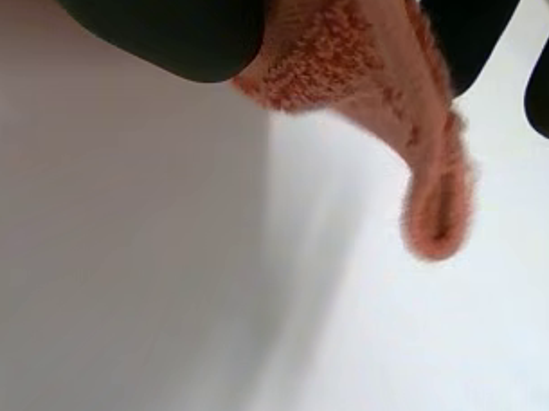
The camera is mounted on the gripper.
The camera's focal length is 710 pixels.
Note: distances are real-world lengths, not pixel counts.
The direct distance between the spot at pixel <364, 267> and the spot at pixel <387, 341> works out to 3cm.
The direct distance between the spot at pixel <49, 312> and the spot at pixel <139, 217> works out to 4cm.
The direct distance between the spot at pixel <260, 132> and the spot at pixel <2, 410> works out to 14cm.
The spot at pixel <2, 410> appears at a camera distance of 18cm.
Along the camera's viewing axis, the spot at pixel <387, 341> is 26cm out.
From where the picture was taken, the spot at pixel <252, 289> is about 24cm away.
The spot at pixel <260, 132> lies at roughly 28cm from the camera.
